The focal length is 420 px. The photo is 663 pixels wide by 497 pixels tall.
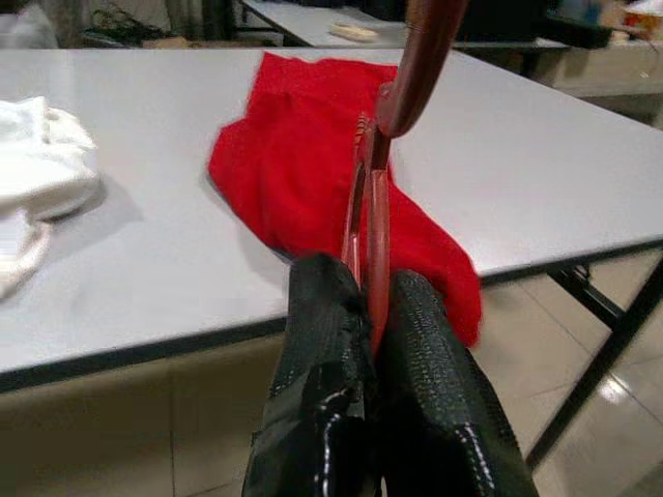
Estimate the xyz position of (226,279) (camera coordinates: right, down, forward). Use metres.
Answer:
(-0.065, 0.020, 0.263)

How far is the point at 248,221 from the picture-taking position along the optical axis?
1.013 ft

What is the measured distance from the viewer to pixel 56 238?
28.3 cm

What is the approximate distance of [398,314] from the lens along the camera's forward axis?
72 millimetres

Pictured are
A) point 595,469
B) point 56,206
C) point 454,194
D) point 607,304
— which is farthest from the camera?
point 595,469

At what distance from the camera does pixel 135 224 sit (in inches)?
11.93

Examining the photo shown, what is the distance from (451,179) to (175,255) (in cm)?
25.3

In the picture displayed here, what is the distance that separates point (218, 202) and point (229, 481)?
0.71 m

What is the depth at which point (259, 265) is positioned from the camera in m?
0.28

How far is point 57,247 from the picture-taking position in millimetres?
275

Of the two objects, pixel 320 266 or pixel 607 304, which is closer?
pixel 320 266

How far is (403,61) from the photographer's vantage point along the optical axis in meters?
0.06

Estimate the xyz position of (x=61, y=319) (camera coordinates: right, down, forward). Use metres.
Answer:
(-0.145, 0.039, 0.227)

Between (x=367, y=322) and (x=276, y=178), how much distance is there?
0.815 ft

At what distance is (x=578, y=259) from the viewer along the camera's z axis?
31.9 centimetres

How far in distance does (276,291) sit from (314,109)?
19.4cm

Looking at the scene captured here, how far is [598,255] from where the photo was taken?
1.067 ft

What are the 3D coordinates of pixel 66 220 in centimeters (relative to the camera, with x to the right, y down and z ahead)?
(-18.8, -1.9, 30.1)

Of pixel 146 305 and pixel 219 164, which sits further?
pixel 219 164

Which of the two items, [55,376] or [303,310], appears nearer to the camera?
[303,310]

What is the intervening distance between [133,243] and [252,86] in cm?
38.1

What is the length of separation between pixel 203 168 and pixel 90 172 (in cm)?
10.0

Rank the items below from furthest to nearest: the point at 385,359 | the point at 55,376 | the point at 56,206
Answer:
the point at 56,206 > the point at 55,376 > the point at 385,359
